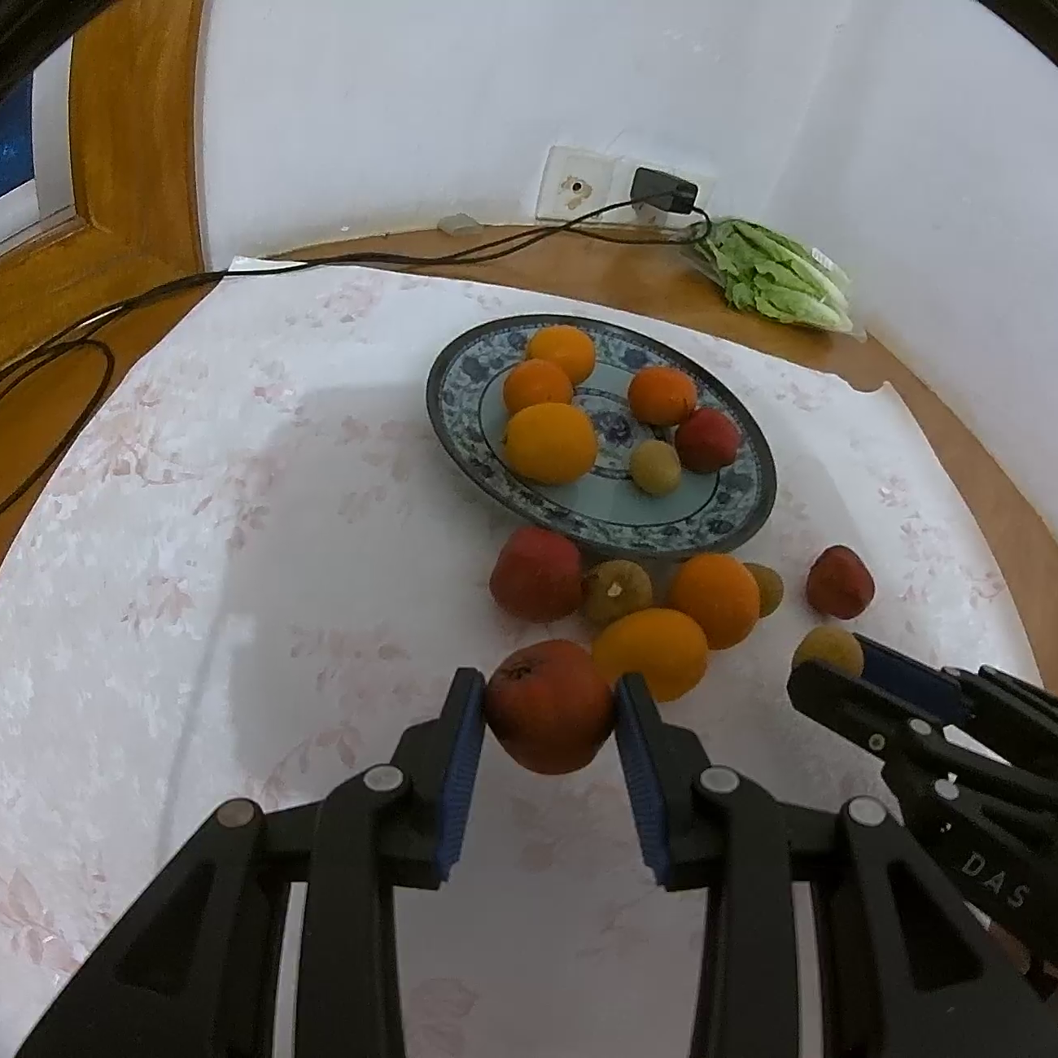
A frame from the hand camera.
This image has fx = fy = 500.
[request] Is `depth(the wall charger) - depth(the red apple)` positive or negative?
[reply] positive
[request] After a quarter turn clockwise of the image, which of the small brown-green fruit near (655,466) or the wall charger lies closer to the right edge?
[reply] the wall charger
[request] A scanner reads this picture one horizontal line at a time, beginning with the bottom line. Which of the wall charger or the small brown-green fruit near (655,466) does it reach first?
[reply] the small brown-green fruit
